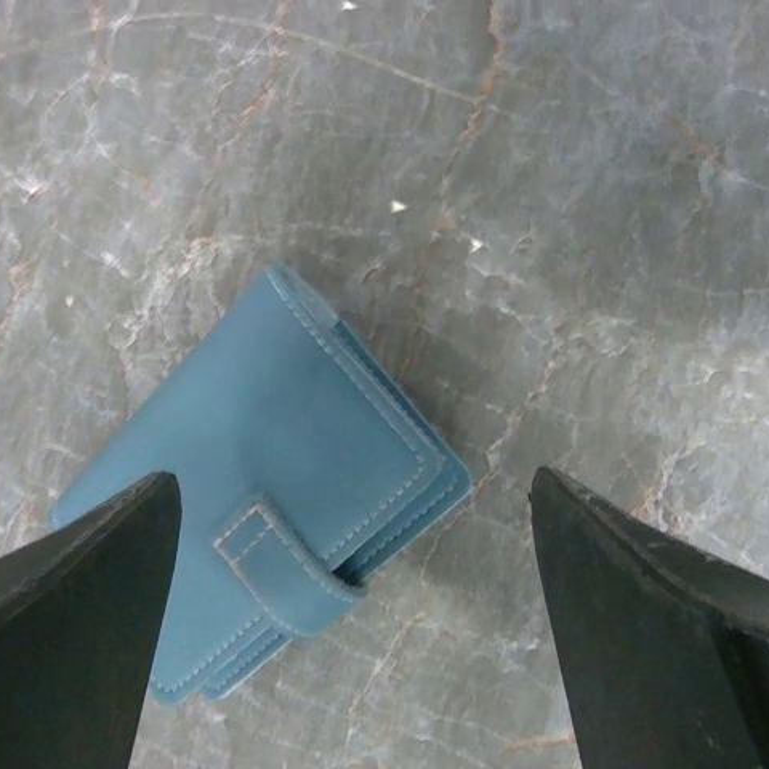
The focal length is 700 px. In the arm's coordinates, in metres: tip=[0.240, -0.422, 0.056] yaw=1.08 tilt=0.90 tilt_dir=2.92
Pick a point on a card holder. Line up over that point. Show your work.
Card holder: pixel (311, 463)
Where the gripper would land: (382, 461)
Error right in the picture ≈ -0.018 m
Error up in the picture ≈ -0.002 m
Picture right, in the arm's axes = (cos(yaw), sin(yaw)) = (cos(1.08), sin(1.08)) = (0.471, 0.882)
Picture up, in the arm's axes = (-sin(yaw), cos(yaw)) = (-0.882, 0.471)
Move = error right × picture right + error up × picture up = -0.018 × (0.471, 0.882) + (-0.002) × (-0.882, 0.471) = (-0.007, -0.017) m
Goal = tip + move = (0.240, -0.422) + (-0.007, -0.017) = (0.233, -0.439) m
Distance to move = √((-0.007)² + (-0.017)²) = 0.018 m
Lined up before moving (within 0.02 m)? 0.018 < 0.02, so yes
